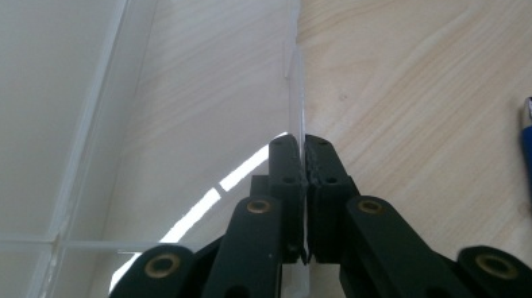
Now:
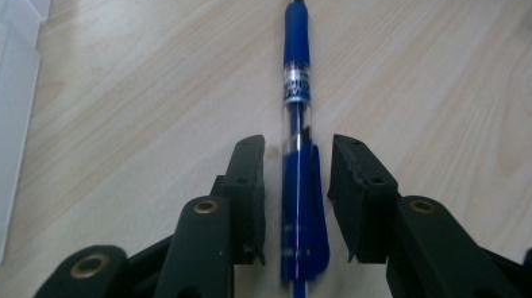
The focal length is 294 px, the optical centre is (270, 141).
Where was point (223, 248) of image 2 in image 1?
on the gripper
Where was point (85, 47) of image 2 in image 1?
[327, 71]
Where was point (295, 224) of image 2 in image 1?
moved
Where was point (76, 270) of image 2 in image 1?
on the gripper
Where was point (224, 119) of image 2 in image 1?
[472, 166]
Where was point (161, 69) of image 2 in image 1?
[402, 104]
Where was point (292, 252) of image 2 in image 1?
moved
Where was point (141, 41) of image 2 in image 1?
[377, 70]
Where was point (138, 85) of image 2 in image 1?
[384, 118]
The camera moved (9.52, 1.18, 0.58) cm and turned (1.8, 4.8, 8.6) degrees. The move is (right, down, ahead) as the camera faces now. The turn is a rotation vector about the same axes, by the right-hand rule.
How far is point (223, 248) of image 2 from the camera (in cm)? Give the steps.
In image 1: it moves with the camera, so can't triangulate
Depth ≈ 5.6 cm
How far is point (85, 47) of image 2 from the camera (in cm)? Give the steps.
In image 1: (327, 71)
Lens distortion: small
Without the rotation = (327, 71) rotated by (-1.8, -4.8, -8.6) degrees = (291, 76)
Disparity in x = 291 − 85 = 206 px
Pixels from centre = 291 − 270 = 21 px
Depth = (focal length × move right − pixels from centre × move ahead) / disparity = (294 × 9.52 − 21 × 0.58) / 206 = (2798.88 − 12.18) / 206 = 2786.7 / 206 = 13.5 cm
